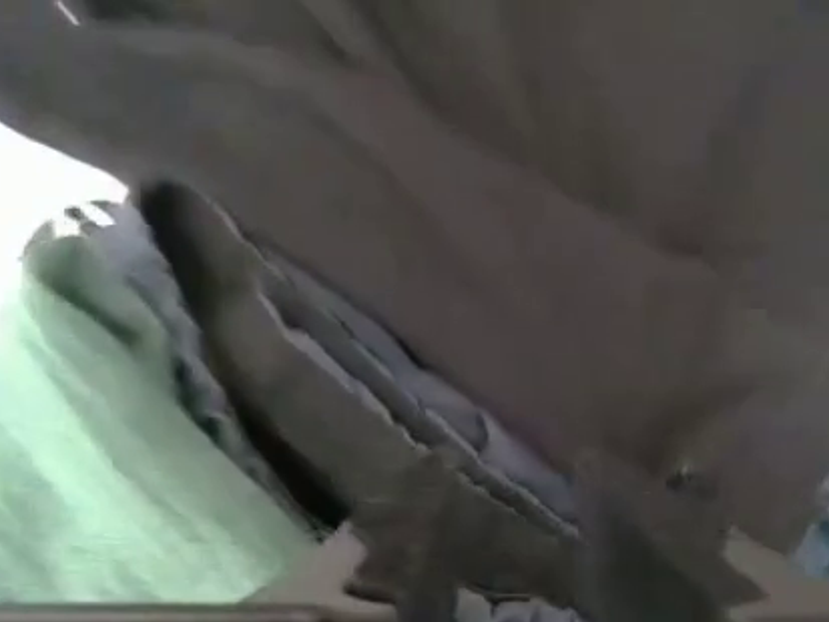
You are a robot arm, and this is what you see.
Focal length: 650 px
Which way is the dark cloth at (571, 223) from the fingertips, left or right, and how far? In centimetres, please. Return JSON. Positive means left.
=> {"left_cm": -2.7}
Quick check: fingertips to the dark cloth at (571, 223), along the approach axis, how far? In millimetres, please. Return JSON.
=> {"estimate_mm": 118}
